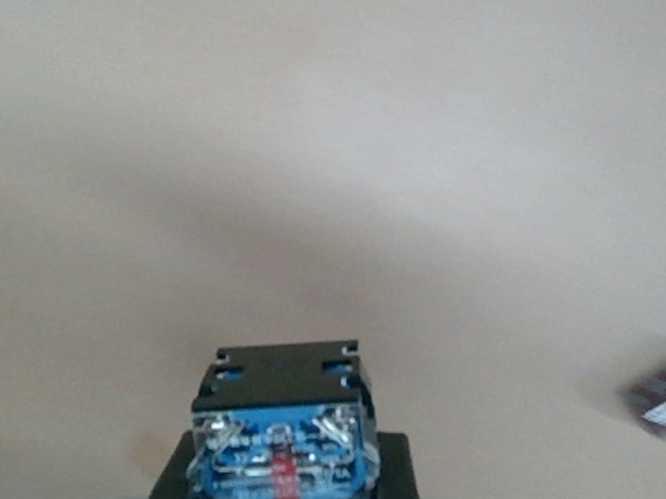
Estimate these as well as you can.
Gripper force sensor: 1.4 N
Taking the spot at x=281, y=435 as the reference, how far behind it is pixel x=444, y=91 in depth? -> approx. 26.0 cm
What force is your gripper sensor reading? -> 1.4 N
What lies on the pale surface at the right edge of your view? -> A small, dark, blurry object with a light patch lies on the pale surface there.
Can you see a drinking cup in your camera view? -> No, there is no drinking cup in view.
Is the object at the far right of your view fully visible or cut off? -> It is cut off by the edge of the picture.
